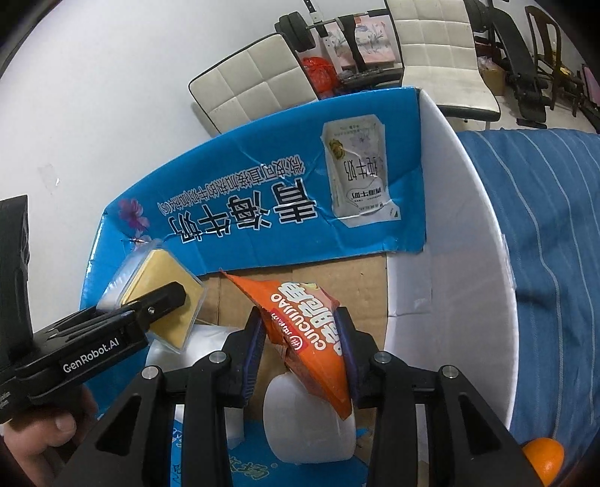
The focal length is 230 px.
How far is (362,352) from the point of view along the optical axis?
0.252 ft

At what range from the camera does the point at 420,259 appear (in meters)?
0.145

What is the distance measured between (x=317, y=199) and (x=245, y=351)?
0.378 ft

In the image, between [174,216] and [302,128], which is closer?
[302,128]

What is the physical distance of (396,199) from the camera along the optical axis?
14.6cm

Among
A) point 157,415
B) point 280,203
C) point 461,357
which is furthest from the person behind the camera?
point 280,203

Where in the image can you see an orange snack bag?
(308, 330)

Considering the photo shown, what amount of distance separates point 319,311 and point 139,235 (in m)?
0.237

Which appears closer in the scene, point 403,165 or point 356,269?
point 403,165

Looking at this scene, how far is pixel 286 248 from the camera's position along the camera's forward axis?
195mm

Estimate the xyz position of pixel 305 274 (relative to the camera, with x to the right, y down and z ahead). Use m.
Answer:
(0.007, 0.021, 0.199)

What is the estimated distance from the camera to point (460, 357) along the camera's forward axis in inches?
3.14

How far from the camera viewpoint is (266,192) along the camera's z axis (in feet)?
0.531

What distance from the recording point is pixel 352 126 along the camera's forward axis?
0.384ft

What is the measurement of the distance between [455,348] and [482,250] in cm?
5.3

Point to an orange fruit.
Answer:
(544, 459)

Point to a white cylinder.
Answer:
[308,427]

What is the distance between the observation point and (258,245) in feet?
0.652

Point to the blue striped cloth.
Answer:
[544,225]

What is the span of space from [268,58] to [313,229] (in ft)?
2.255

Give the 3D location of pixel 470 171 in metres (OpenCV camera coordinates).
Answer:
(0.071, -0.033, 0.071)
